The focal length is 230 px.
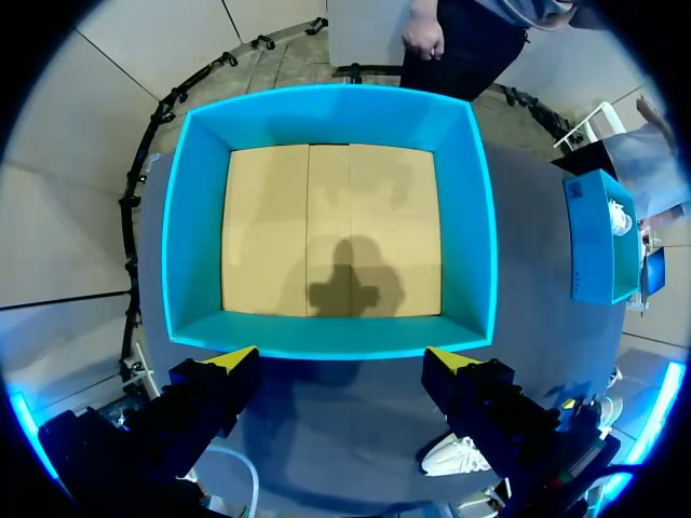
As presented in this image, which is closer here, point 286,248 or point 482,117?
point 286,248

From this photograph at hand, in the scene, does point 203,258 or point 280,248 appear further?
point 280,248

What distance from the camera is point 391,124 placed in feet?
0.904

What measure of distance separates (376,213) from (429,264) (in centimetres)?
11.6

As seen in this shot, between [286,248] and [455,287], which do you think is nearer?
[455,287]

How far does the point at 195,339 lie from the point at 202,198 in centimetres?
19.7

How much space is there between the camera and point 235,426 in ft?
1.130

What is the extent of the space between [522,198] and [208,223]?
57.6cm

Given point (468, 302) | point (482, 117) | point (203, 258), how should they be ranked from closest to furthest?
1. point (468, 302)
2. point (203, 258)
3. point (482, 117)

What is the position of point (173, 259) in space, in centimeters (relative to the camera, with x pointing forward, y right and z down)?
(21.8, -20.3, -0.6)

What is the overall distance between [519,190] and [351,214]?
0.358 m

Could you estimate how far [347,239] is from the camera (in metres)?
0.341

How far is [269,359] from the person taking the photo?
1.126 ft

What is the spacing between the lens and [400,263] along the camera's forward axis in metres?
0.342

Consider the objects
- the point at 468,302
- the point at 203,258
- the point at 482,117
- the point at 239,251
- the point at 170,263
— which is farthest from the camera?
the point at 482,117

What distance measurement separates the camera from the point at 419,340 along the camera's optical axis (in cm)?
23.1

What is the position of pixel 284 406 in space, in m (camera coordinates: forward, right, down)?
(0.343, -0.105, 0.255)

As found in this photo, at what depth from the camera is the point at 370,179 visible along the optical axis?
1.114 feet

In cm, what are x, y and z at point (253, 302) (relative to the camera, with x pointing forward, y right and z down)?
(34.0, -14.3, 6.1)

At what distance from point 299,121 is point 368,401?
1.505 ft

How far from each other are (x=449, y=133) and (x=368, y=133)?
0.122m

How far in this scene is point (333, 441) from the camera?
13.53 inches

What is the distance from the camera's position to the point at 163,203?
1.126 ft
